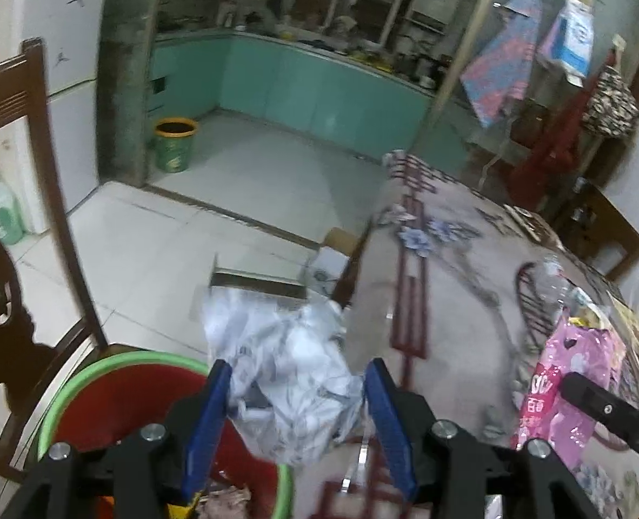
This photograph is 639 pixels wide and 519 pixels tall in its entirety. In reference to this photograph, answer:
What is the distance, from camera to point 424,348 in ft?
1.080

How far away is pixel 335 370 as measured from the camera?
9.9 centimetres

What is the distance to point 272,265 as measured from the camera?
4.698 ft

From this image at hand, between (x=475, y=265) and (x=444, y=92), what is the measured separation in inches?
33.76

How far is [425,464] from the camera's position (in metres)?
0.064

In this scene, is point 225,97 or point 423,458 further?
point 225,97

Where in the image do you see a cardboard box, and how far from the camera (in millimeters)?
(260, 283), 1068 millimeters

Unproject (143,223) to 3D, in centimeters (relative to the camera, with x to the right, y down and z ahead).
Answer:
(-80.7, -17.7, 138.0)

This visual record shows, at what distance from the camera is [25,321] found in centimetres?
32.7

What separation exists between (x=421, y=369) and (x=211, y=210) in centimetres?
147.4

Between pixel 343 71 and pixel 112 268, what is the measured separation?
2116 millimetres

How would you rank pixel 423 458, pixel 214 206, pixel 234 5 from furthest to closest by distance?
pixel 234 5 → pixel 214 206 → pixel 423 458

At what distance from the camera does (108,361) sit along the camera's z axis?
27.6 centimetres

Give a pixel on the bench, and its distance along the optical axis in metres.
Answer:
[438, 322], 0.366 metres

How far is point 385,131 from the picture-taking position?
2.513 metres

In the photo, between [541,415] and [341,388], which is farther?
[541,415]

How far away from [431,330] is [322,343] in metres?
0.284

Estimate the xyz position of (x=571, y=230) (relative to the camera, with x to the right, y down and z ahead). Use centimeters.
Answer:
(100.6, -13.4, 104.8)

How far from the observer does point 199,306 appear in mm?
1160
